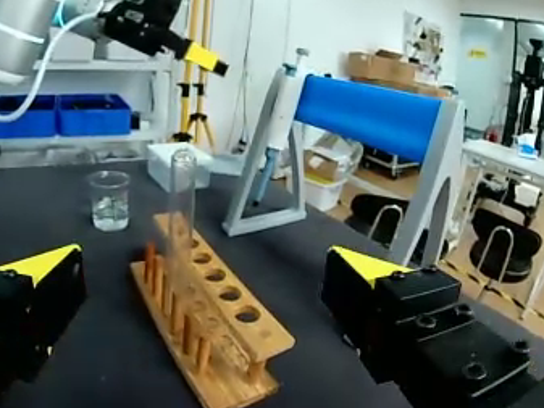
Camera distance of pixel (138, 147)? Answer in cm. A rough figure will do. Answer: 231 cm.
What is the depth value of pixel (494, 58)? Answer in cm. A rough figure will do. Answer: Somewhere near 455 cm.
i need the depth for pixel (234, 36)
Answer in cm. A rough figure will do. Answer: 251 cm.
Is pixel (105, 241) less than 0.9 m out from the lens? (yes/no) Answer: Yes
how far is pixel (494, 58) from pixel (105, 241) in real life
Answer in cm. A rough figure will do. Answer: I get 626 cm.
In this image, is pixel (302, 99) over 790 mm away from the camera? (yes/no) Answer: No
